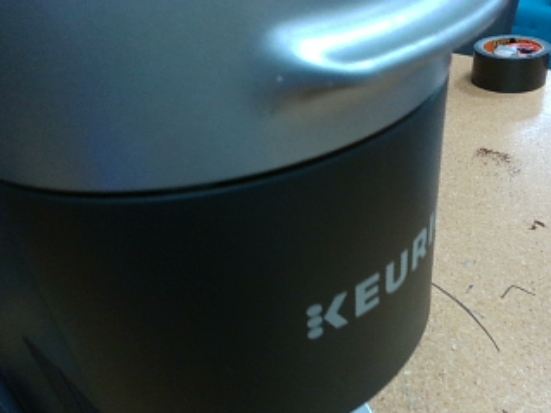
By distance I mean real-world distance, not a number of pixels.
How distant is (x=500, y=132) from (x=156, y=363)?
61.5 cm

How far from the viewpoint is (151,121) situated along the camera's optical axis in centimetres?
8.1

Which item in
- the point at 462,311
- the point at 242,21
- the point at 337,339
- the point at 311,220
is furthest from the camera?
the point at 462,311

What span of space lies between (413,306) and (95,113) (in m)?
0.09

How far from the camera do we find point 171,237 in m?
0.09

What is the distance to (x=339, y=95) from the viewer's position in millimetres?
83

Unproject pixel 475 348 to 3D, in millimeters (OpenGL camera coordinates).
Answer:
(145, -103, -384)

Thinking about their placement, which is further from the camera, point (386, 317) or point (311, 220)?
point (386, 317)

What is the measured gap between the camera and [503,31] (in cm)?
95.7

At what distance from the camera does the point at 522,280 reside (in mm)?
434

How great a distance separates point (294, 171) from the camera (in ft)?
0.30

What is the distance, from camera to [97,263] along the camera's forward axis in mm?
101

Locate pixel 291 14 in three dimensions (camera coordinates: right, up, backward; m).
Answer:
(0.002, 0.028, -0.077)

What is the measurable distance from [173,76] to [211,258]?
3.5cm

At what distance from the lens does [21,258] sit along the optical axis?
11.3 centimetres

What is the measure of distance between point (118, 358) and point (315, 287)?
4.7cm

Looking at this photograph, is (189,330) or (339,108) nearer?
(339,108)

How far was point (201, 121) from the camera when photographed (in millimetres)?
81

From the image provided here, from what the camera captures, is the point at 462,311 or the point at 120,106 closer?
the point at 120,106

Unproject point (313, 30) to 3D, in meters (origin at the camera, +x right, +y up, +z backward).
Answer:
(0.006, 0.026, -0.078)

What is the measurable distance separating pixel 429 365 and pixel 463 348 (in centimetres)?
3.1

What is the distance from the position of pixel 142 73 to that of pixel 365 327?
0.08m

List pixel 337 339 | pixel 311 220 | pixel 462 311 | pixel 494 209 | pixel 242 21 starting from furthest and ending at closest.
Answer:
pixel 494 209
pixel 462 311
pixel 337 339
pixel 311 220
pixel 242 21
